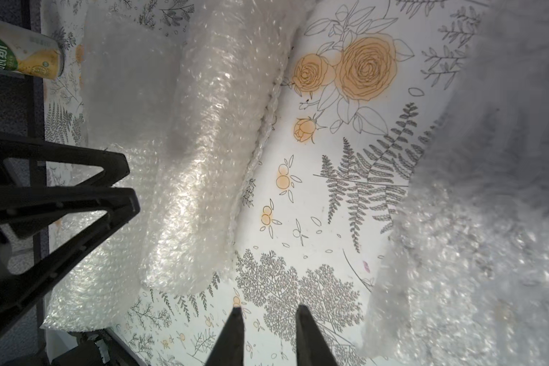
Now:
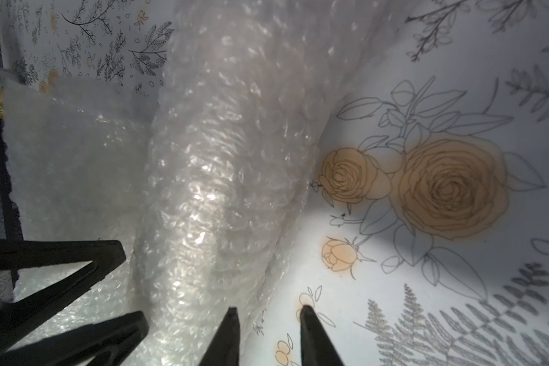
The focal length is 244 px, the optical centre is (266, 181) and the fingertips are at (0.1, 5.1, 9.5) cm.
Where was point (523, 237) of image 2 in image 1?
[404, 89]
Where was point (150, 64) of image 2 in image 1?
[176, 18]
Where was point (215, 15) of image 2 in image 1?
out of view
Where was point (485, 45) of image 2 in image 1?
out of view
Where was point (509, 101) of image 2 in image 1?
[396, 9]
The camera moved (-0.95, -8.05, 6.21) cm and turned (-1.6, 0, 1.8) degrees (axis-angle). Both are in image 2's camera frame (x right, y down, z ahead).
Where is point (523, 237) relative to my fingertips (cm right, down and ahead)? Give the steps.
Match in image 1: (404, 89)
Lens distortion: small, but non-square pixels can throw off triangulation
Depth ≈ 8.9 cm
Right of the camera ≈ 9.4 cm
Down from the camera ≈ 1.9 cm
Offset = (right, down, depth) - fingertips = (9.4, 1.9, 8.9) - (0.1, 5.1, 9.5) = (9.3, -3.2, -0.6) cm
Between the fingers? no
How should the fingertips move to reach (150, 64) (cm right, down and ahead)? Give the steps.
Match in image 1: (176, 18)
Lens distortion: small, but non-square pixels can throw off triangulation
Depth ≈ 19.5 cm
Right of the camera ≈ -9.3 cm
Down from the camera ≈ -8.7 cm
Offset = (right, down, depth) - fingertips = (-9.3, -8.7, 19.5) - (0.1, 5.1, 9.5) = (-9.4, -13.8, 10.0) cm
Between the fingers? no
